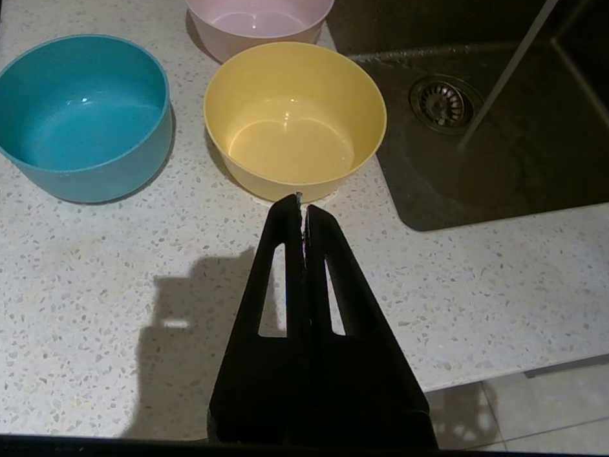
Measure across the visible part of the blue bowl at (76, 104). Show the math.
Real size ≈ 12.3 cm
Endpoints: (69, 36), (87, 204)
Size in pixels = √((87 − 69)² + (204 − 36)²) = 169 px
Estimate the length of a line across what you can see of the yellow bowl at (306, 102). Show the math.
Real size ≈ 11.9 cm
Endpoints: (229, 171), (352, 62)
Size in pixels = √((352 − 229)² + (171 − 62)²) = 164 px
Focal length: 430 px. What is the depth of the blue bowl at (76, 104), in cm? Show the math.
Depth = focal length × real size / size in pixels = 430 × 12.3 / 169 = 31.3 cm
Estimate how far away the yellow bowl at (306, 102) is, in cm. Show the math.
Depth = focal length × real size / size in pixels = 430 × 11.9 / 164 = 31.2 cm
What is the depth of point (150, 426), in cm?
24.4
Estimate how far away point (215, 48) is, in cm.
34.7
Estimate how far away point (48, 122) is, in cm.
32.2
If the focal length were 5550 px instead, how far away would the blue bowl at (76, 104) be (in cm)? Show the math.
Depth = focal length × real size / size in pixels = 5550 × 12.3 / 169 = 403.9 cm
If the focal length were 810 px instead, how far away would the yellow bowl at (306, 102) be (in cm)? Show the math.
Depth = focal length × real size / size in pixels = 810 × 11.9 / 164 = 58.8 cm
